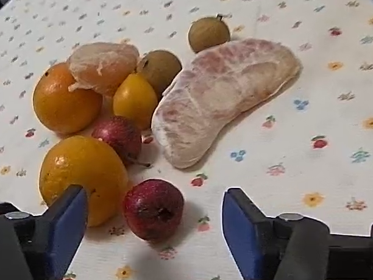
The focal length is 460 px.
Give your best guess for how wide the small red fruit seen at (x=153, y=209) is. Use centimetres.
approx. 2.4 centimeters

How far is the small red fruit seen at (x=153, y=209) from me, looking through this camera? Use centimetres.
approx. 17.2 centimeters

